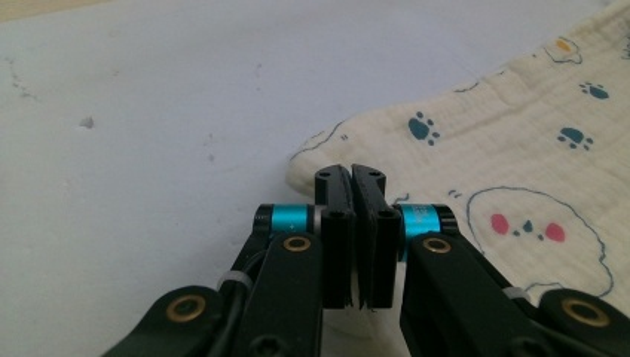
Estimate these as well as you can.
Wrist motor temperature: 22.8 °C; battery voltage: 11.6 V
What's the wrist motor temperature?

22.8 °C

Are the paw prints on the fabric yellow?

No, they're dark blue.

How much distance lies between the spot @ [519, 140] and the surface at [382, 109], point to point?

72 mm

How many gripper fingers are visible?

There are two gripper fingers.

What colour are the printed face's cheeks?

Pinkish red.

